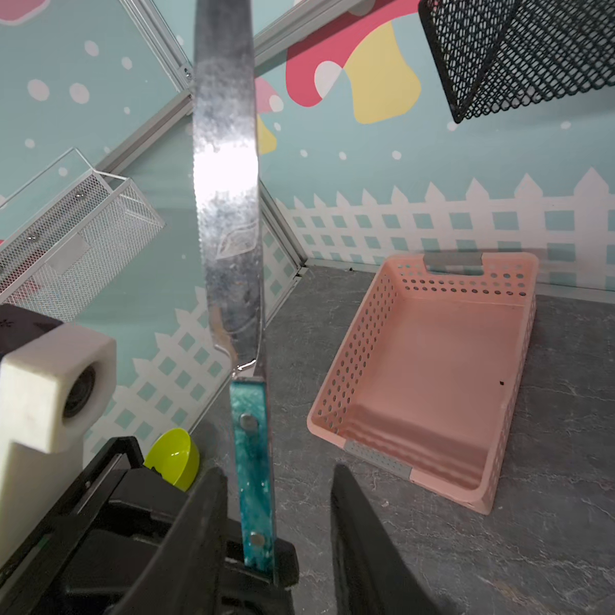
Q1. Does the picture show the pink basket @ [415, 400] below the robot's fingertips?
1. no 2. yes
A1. 1

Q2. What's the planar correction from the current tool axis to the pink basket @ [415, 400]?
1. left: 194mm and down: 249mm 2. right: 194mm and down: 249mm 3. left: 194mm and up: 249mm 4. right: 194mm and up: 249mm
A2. 2

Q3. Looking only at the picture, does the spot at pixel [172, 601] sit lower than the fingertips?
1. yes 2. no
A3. 1

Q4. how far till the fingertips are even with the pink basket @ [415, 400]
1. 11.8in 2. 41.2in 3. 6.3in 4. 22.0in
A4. 1

